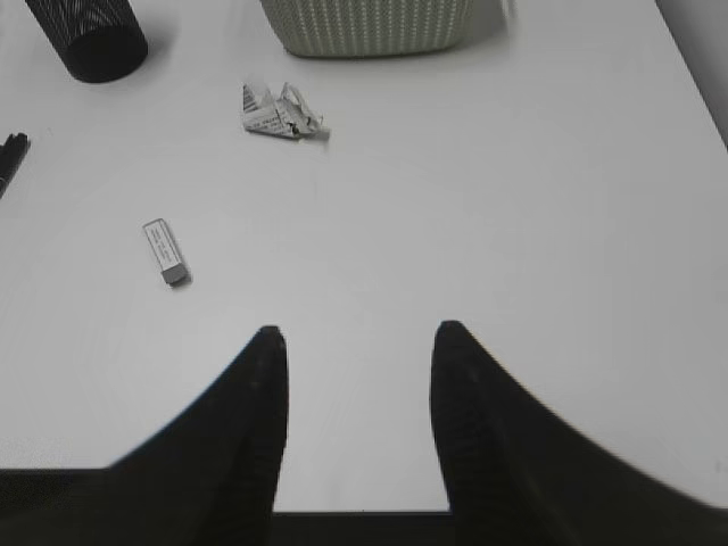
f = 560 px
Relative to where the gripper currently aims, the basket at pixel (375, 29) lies 2 centimeters to the right and 5 centimeters up.
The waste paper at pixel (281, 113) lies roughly 37 centimeters from the fingertips.
